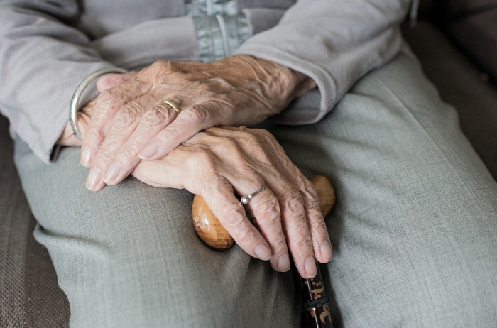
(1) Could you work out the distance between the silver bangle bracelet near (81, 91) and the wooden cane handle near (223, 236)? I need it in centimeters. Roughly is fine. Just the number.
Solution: 17
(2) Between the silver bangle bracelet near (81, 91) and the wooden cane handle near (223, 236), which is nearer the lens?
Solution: wooden cane handle
